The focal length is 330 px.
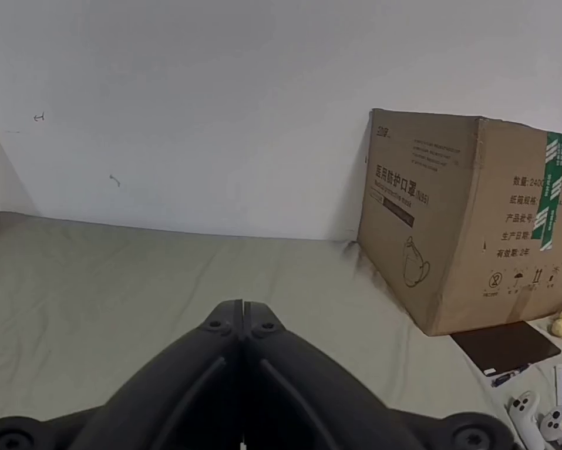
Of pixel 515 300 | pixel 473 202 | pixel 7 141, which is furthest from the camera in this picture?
pixel 7 141

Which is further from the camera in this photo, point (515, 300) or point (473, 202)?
point (515, 300)

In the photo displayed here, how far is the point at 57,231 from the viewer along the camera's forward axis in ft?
3.303

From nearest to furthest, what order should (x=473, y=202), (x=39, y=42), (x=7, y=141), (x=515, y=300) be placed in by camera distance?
(x=473, y=202) < (x=515, y=300) < (x=39, y=42) < (x=7, y=141)

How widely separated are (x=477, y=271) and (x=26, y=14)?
169.6cm

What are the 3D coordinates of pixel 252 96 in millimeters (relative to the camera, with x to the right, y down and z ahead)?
(-94, -437, 1079)

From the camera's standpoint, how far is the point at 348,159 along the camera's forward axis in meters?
1.193

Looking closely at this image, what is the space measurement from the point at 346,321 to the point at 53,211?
3.759 ft

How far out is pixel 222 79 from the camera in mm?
1046

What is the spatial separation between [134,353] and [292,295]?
42.5 cm

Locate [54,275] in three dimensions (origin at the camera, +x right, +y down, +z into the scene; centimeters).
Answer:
(-59.4, 15.8, 75.5)

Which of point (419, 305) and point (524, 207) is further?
point (419, 305)

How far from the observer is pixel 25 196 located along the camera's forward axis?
109.8 cm

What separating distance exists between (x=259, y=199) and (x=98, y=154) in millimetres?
623

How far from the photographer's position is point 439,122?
2.359 feet

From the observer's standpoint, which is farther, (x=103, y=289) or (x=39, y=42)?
(x=39, y=42)

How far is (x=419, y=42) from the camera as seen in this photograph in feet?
3.473

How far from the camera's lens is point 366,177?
1.220 m

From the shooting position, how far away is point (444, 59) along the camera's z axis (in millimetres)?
1087

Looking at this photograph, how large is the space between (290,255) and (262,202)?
23.4 cm

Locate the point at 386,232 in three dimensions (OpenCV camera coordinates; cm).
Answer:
(32.9, 3.1, 102.7)

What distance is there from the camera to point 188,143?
111.0 centimetres

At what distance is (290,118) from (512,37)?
41.90 inches
